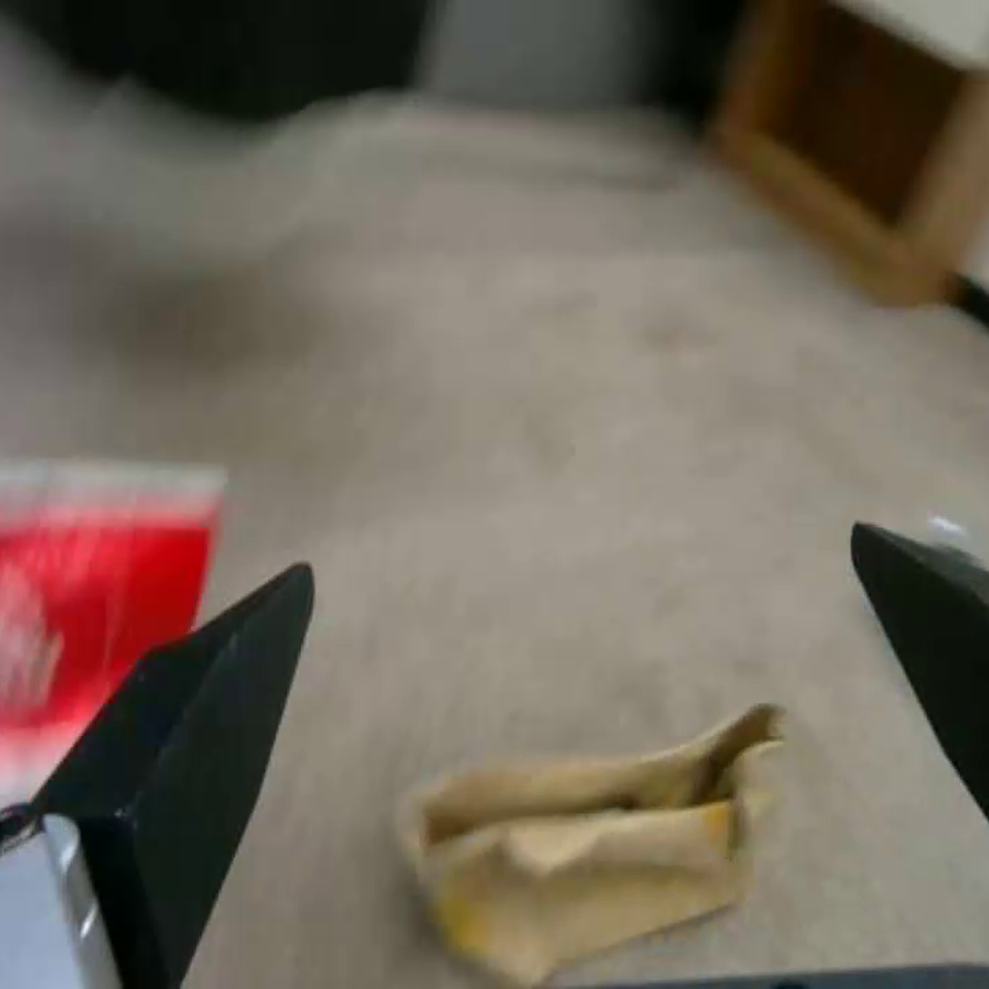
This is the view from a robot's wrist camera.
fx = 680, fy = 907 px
**Work out how long the tan paper wrapper at [588, 853] is. In inches, please.**
6.3 inches

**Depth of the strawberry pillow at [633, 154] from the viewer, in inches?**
strawberry pillow not visible

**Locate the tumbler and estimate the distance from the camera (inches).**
not found

